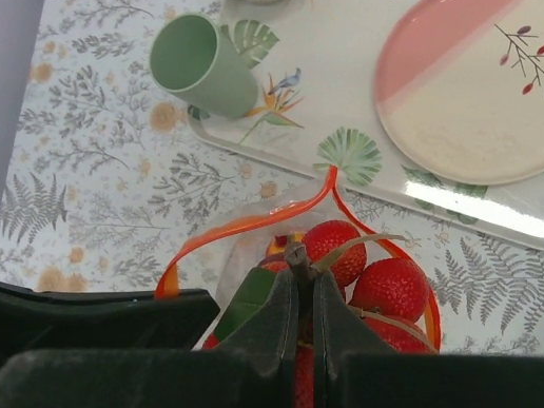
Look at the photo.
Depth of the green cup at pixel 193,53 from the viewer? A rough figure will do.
roughly 42 cm
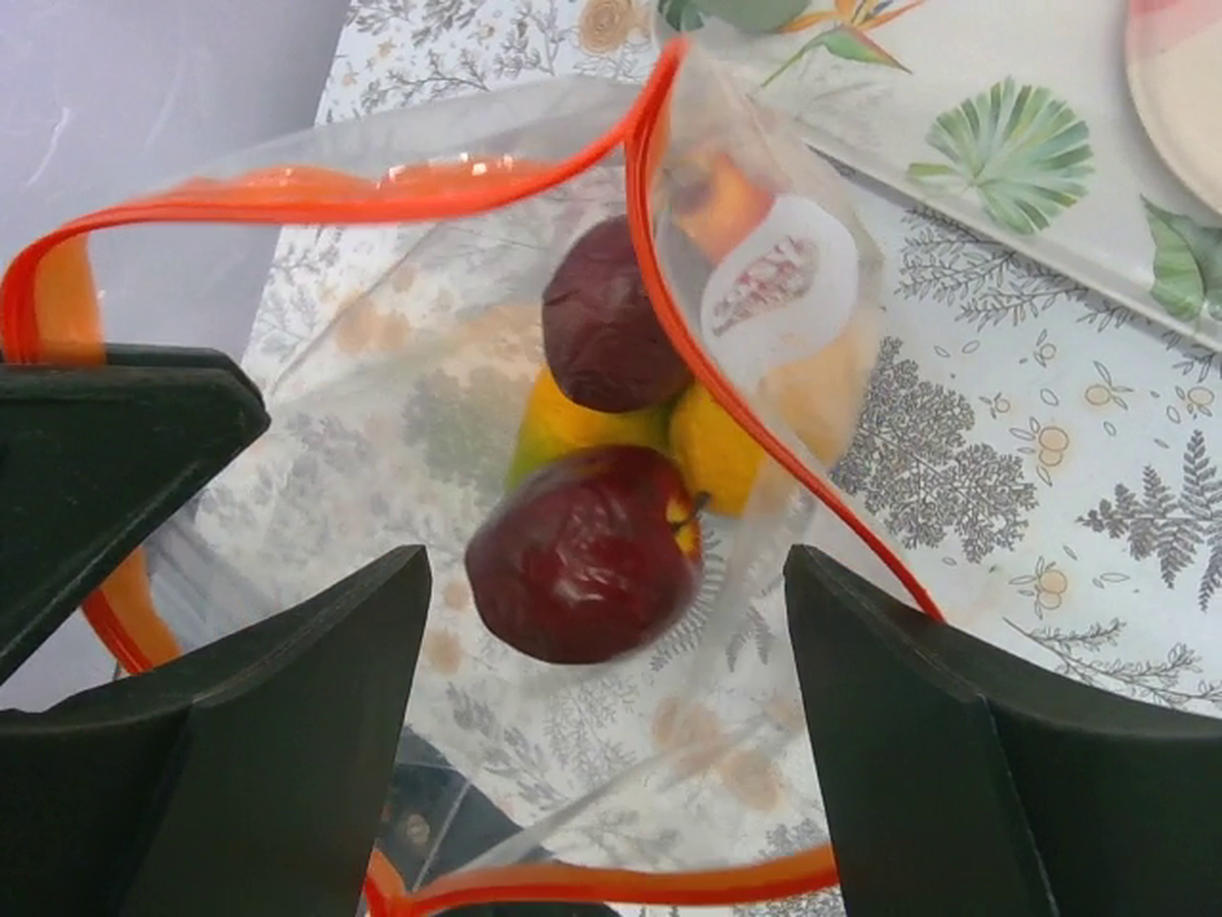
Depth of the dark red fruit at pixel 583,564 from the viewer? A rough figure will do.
roughly 23 cm
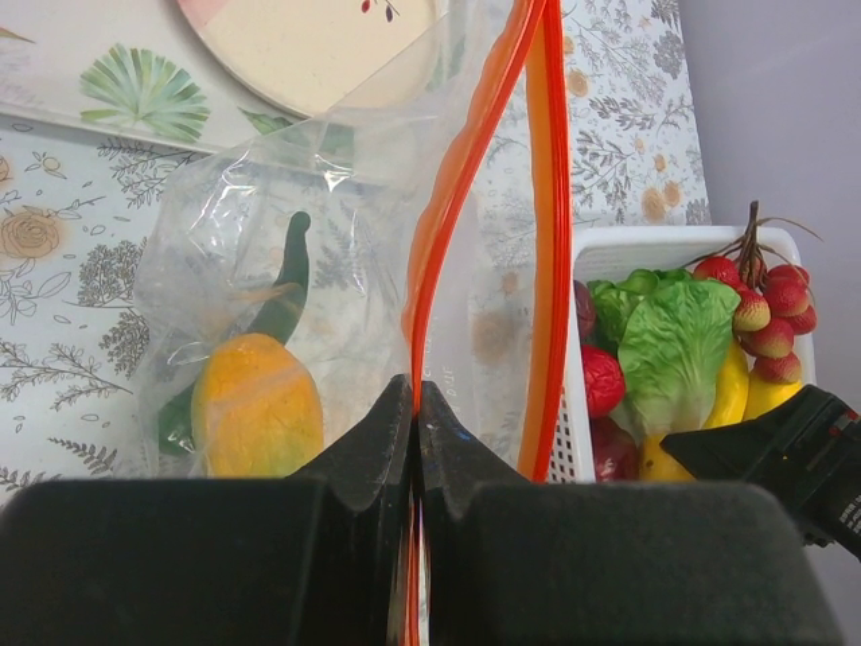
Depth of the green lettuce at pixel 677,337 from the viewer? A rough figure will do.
roughly 44 cm
